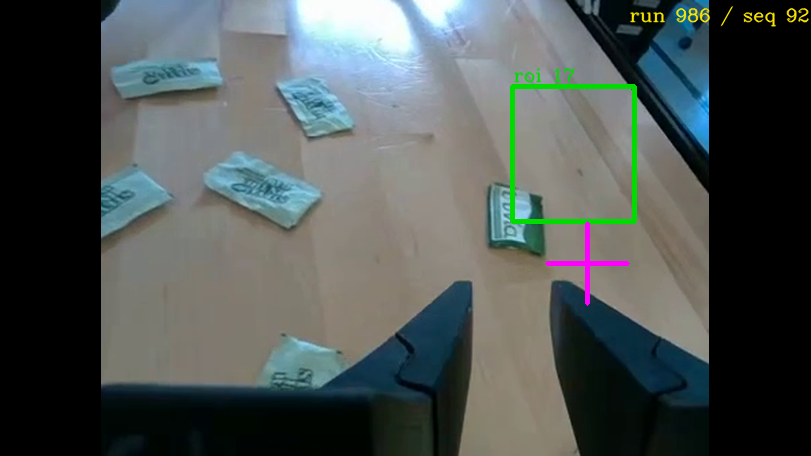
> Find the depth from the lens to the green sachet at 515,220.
289 millimetres
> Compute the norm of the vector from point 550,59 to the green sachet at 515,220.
226 millimetres
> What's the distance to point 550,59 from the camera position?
426 millimetres
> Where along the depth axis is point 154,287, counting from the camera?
228 millimetres
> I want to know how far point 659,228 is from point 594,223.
58 millimetres
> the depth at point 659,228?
314 millimetres
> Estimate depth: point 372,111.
332 millimetres
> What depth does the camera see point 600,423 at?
70 millimetres
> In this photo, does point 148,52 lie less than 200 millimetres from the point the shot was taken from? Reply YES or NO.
NO
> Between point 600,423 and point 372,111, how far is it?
294 millimetres
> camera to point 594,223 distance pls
305 millimetres
